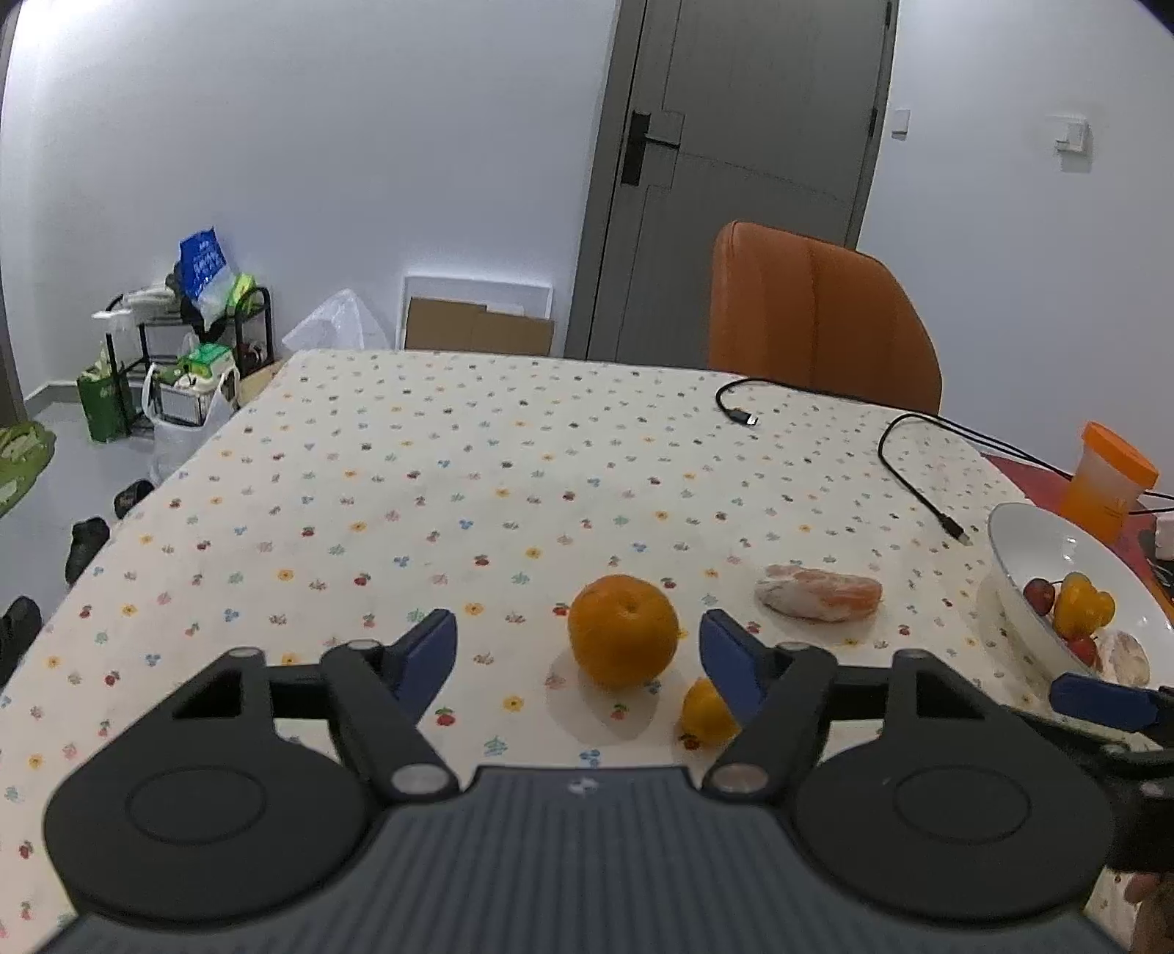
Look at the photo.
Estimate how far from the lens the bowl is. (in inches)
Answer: 12.0 inches
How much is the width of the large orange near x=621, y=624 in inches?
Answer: 1.6 inches
